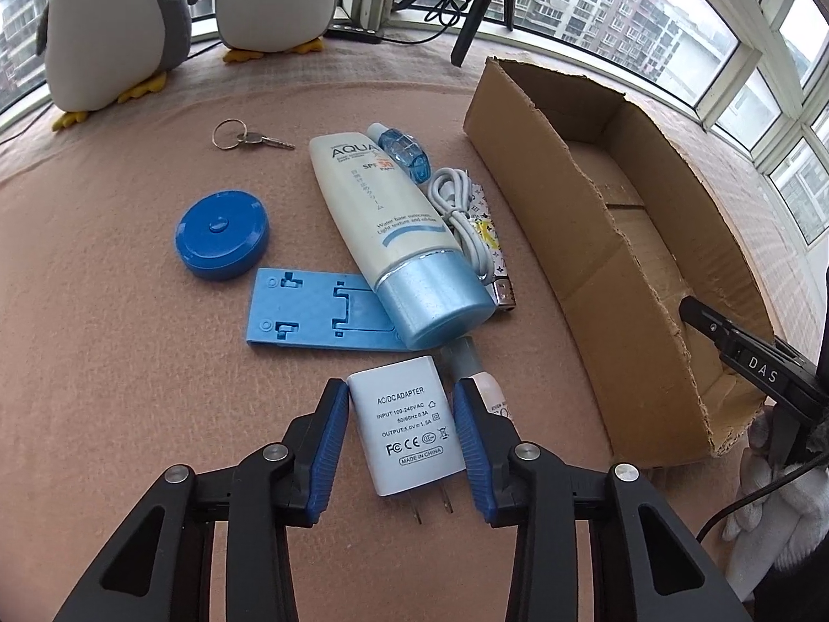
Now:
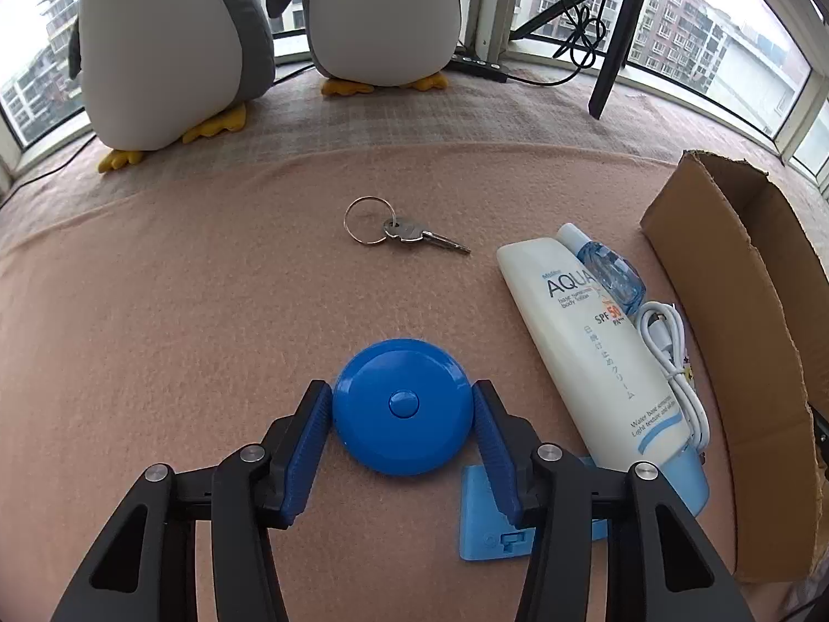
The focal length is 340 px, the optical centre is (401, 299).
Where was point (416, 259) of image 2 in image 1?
[255, 155]
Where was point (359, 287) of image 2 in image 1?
[212, 173]
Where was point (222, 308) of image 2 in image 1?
[126, 197]
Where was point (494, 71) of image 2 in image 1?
[369, 36]
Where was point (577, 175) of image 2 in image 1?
[411, 100]
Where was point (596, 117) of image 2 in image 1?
[456, 64]
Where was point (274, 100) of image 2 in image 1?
[188, 68]
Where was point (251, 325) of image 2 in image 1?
[141, 203]
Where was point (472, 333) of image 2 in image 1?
[282, 194]
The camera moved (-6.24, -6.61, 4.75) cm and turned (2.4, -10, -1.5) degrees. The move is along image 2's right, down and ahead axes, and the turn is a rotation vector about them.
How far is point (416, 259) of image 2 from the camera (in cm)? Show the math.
Match in image 1: (255, 155)
Lens distortion: too large to triangulate
Estimated depth: about 15.4 cm
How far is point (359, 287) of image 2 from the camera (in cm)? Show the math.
Match in image 1: (212, 173)
Lens distortion: too large to triangulate
Estimated depth: about 14.6 cm
